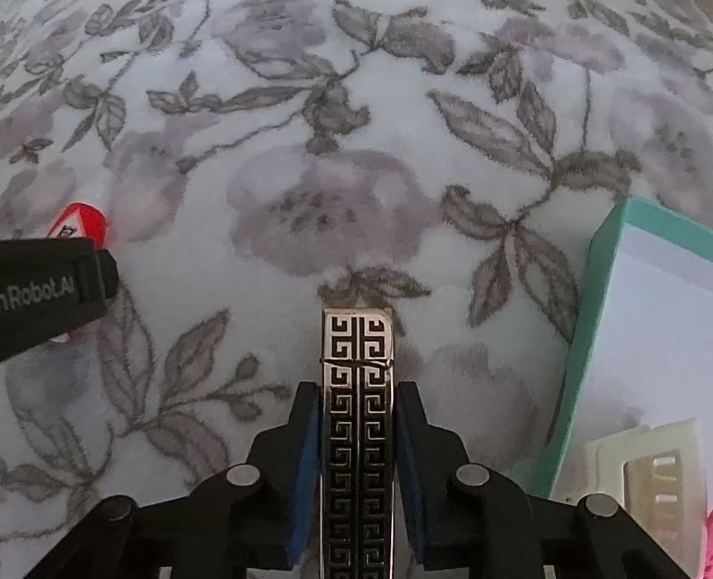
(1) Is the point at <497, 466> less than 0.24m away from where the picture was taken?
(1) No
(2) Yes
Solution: 2
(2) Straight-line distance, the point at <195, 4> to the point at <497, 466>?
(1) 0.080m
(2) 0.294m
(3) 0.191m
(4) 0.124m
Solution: 2
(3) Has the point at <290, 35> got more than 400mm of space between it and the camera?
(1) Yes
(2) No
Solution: 2
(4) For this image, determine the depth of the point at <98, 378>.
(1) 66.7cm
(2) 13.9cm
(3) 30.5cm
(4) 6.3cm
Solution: 2
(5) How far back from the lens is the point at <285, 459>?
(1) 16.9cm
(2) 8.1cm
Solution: 2
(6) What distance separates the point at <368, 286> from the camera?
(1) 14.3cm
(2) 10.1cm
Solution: 1
